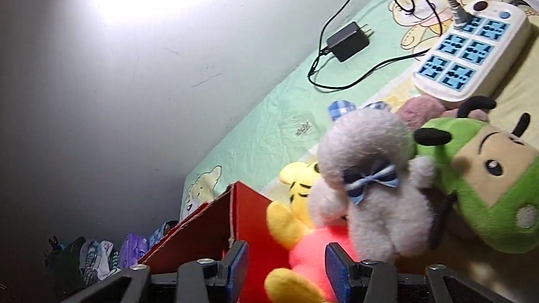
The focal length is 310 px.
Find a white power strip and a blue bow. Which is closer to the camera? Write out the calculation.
White power strip: pixel (470, 59), depth ≈ 27.4 cm
Blue bow: pixel (385, 175), depth ≈ 20.8 cm
Depths: 20.8 < 27.4
Closer: blue bow
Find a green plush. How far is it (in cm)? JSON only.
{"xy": [502, 184], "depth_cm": 15.0}
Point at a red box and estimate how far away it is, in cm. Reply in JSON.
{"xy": [236, 216], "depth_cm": 27.4}
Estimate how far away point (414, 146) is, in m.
0.213
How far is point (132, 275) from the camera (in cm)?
7.9
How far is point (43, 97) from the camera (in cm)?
55.1
